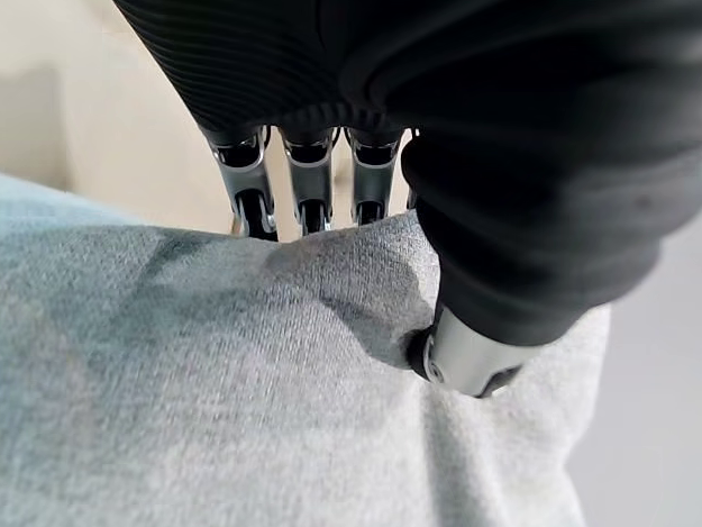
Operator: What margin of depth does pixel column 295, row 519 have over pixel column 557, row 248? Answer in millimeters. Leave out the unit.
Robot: 26
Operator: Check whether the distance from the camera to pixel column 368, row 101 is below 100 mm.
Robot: yes
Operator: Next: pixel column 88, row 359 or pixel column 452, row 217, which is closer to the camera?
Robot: pixel column 452, row 217
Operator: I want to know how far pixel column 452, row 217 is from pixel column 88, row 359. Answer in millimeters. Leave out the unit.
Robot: 97
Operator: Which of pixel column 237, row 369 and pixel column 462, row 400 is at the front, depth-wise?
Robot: pixel column 237, row 369
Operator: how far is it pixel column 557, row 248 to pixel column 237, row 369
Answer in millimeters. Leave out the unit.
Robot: 71
